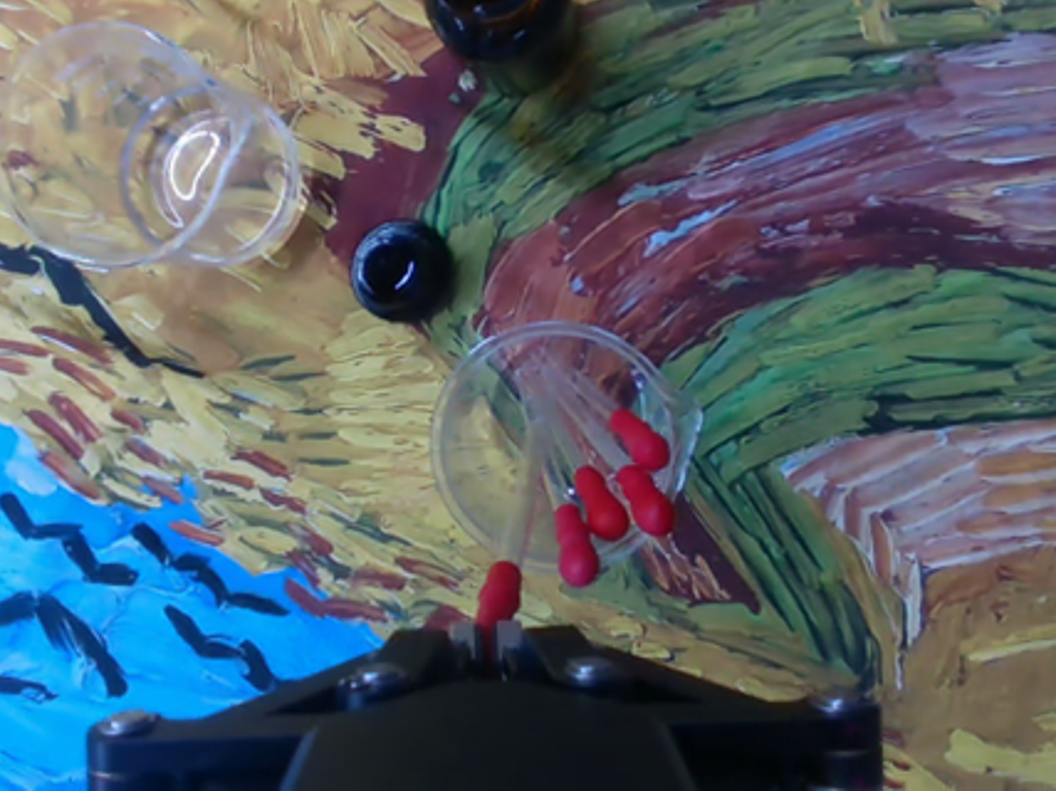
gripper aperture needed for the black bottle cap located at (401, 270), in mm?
Around 42 millimeters across.

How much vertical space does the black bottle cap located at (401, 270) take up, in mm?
I'd say 20 millimeters.

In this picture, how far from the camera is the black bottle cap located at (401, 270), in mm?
470 millimeters.

